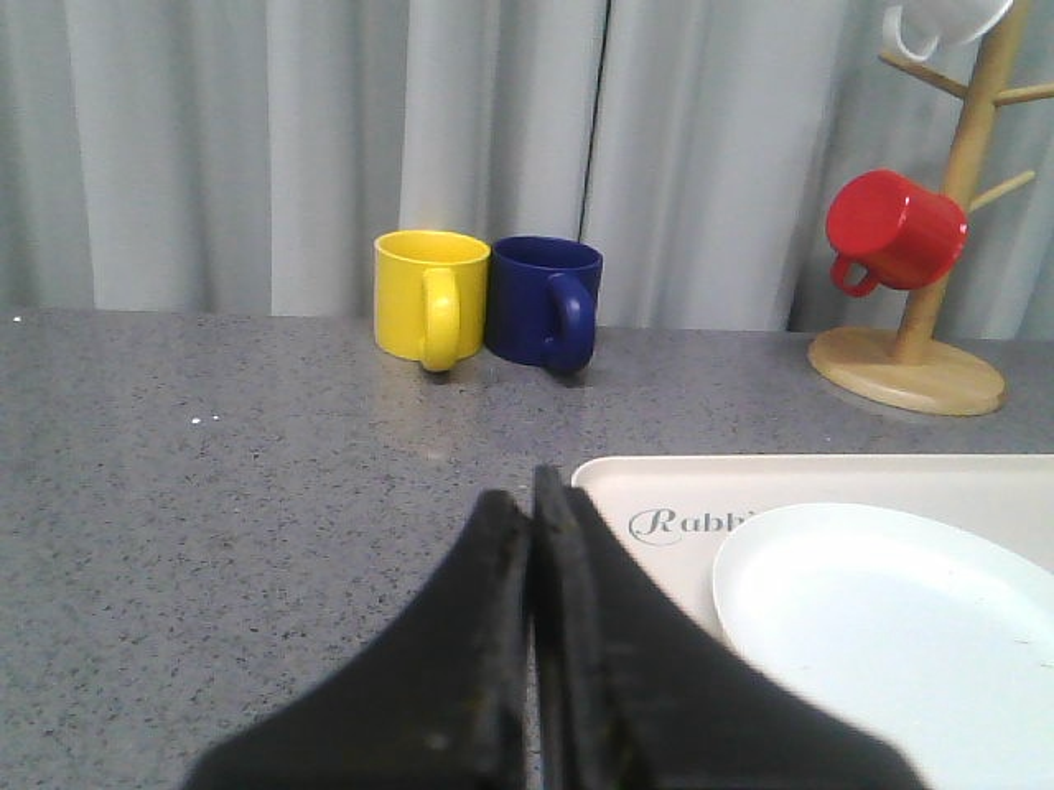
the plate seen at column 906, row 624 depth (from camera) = 38.5 centimeters
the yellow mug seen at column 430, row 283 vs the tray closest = The tray
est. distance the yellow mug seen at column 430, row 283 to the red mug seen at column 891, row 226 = 32.0 centimeters
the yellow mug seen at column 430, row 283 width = 8.4 centimeters
